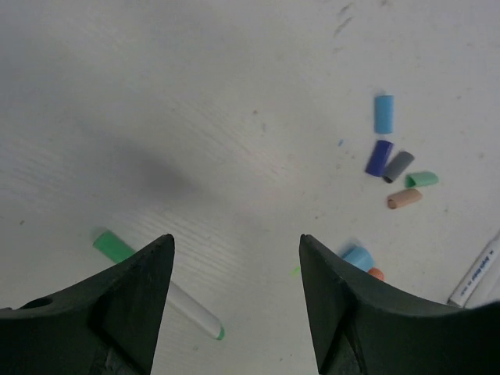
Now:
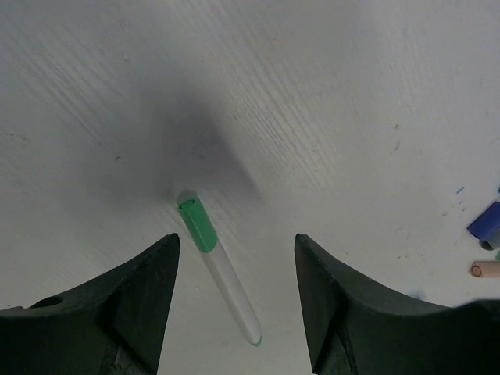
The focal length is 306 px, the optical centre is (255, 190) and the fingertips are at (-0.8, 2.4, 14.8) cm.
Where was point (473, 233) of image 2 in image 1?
[372, 174]
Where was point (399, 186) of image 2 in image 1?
[284, 158]
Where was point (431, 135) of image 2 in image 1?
[290, 108]
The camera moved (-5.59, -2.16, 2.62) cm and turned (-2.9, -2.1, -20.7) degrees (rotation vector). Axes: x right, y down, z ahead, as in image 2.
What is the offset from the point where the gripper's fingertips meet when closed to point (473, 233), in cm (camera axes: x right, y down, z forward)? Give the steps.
Match in image 1: (372, 174)
Lens distortion: small
Corrected for the turn = (372, 174) rotated by (2.9, 2.1, 20.7) degrees = (386, 204)
Parallax in x = 386 - 473 = -87 px
Pixels from centre = 386 - 255 = 131 px
Depth = (focal length * move right - pixels from centre * move ahead) / parallax = (306 * (-5.59) - 131 * 2.62) / (-87) = (-1710.54 - 343.22) / (-87) = -2053.76 / (-87) = 23.6 cm
Right of the camera ≈ 17.1 cm
Down from the camera ≈ 3.4 cm
Offset = (right, down, depth) - fingertips = (17.1, 3.4, 23.6) - (-0.8, 2.4, 14.8) = (17.9, 1.0, 8.8) cm
Between the fingers? no
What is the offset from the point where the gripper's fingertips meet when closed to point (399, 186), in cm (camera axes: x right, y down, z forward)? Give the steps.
Match in image 1: (284, 158)
Lens distortion: small
Corrected for the turn = (284, 158) rotated by (2.9, 2.1, 20.7) degrees = (308, 157)
Parallax in x = 308 - 399 = -91 px
Pixels from centre = 308 - 255 = 53 px
Depth = (focal length * move right - pixels from centre * move ahead) / parallax = (306 * (-5.59) - 53 * 2.62) / (-91) = (-1710.54 - 138.86) / (-91) = -1849.4 / (-91) = 20.3 cm
Right of the camera ≈ 9.7 cm
Down from the camera ≈ -0.2 cm
Offset = (right, down, depth) - fingertips = (9.7, -0.2, 20.3) - (-0.8, 2.4, 14.8) = (10.5, -2.6, 5.5) cm
Between the fingers? no
